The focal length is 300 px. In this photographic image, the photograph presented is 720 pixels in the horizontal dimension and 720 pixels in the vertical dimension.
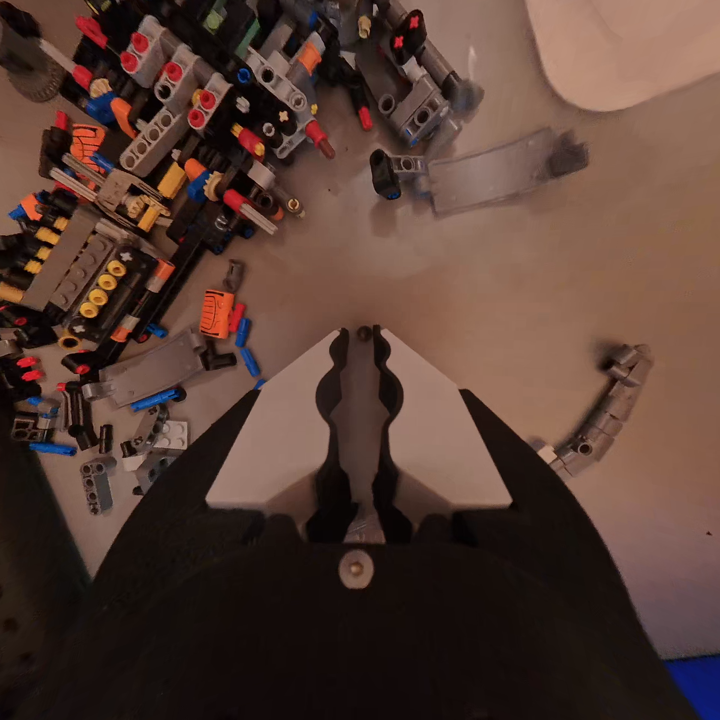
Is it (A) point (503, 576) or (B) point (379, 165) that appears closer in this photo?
(A) point (503, 576)

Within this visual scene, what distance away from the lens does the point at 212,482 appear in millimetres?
67

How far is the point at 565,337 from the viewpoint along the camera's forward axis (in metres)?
0.152

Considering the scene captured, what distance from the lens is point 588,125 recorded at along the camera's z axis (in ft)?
0.466

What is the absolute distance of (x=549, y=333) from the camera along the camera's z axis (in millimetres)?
153

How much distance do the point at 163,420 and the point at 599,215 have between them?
0.248 metres

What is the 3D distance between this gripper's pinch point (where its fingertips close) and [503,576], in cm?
11.7

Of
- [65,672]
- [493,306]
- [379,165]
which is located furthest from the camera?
[493,306]

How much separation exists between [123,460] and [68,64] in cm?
18.6

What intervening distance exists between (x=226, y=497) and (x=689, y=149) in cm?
23.3

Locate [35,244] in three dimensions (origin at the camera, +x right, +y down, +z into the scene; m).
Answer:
(-0.146, -0.052, 0.136)

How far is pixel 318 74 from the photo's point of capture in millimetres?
139

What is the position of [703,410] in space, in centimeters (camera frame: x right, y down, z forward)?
(17.1, 2.5, 15.0)

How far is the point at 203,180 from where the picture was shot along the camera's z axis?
130 millimetres

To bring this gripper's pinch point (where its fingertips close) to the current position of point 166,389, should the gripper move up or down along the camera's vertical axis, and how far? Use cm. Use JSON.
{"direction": "down", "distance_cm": 3.1}

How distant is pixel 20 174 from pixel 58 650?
0.865 feet

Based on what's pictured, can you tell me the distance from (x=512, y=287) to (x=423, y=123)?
0.085 meters

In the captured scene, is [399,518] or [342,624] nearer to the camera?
[342,624]

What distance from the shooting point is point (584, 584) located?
2.02 inches

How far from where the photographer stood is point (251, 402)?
3.51 inches

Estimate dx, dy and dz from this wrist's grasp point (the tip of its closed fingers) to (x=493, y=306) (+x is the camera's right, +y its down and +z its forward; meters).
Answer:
(0.067, -0.012, 0.001)

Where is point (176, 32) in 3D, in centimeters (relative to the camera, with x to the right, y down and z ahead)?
(-7.1, -12.7, 11.7)

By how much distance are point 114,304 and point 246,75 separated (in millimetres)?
112

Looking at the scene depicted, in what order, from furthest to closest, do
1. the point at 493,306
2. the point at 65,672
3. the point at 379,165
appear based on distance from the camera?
the point at 493,306 > the point at 379,165 > the point at 65,672

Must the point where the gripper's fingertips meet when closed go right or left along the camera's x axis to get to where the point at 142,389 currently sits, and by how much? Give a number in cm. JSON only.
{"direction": "left", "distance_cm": 11.9}

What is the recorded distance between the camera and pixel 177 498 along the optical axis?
0.063 m

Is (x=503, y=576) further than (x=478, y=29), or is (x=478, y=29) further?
(x=478, y=29)
